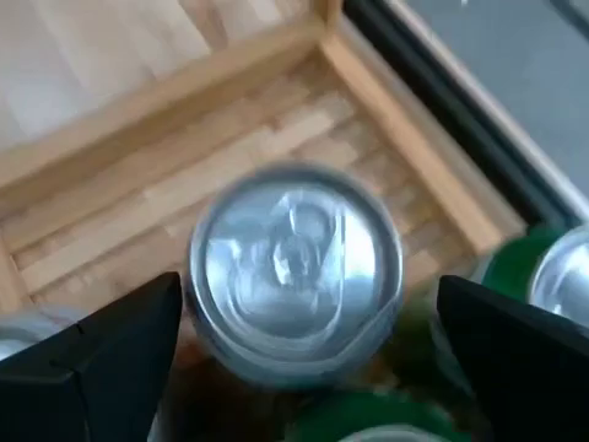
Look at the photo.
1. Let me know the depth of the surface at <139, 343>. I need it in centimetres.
7.7 cm
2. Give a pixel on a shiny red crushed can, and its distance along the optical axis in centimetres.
not found
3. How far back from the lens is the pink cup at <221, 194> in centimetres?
no pink cup in this image
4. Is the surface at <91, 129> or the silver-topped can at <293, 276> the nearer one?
the silver-topped can at <293, 276>
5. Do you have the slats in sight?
yes
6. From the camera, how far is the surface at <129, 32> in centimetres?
26.6 cm
